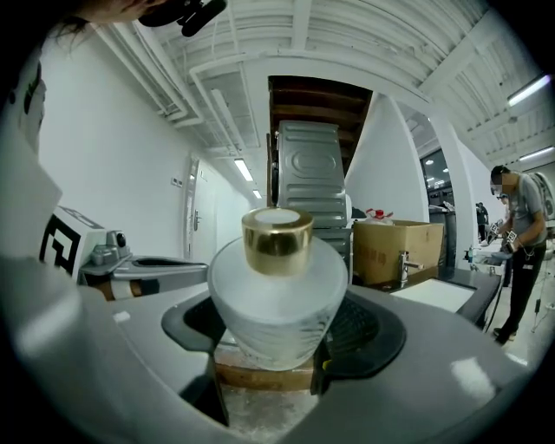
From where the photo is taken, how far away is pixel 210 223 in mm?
2452

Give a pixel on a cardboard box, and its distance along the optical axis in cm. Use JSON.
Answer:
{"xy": [394, 248], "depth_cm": 63.3}

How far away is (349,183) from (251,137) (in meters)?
1.89

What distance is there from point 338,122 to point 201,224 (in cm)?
262.7

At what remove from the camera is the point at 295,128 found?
86.1 cm

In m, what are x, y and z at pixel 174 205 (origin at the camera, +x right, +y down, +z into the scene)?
(-1.461, -0.204, 1.537)

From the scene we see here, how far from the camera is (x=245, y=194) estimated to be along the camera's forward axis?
451.1 centimetres

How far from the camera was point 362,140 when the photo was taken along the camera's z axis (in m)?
1.52

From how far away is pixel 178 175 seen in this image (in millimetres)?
1552

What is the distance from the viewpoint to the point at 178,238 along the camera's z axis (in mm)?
1613

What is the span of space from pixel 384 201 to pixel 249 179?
3.17 metres

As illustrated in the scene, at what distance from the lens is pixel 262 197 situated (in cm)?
463.0

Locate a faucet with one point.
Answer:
(401,265)

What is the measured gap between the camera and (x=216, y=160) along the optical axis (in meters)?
2.62

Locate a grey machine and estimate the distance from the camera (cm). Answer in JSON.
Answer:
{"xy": [310, 186], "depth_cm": 83.9}

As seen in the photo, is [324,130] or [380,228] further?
[324,130]

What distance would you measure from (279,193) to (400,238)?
785 mm

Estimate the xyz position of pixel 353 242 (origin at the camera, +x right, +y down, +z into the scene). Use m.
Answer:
(0.670, 0.199, 1.096)

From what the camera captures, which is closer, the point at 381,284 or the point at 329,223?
the point at 381,284
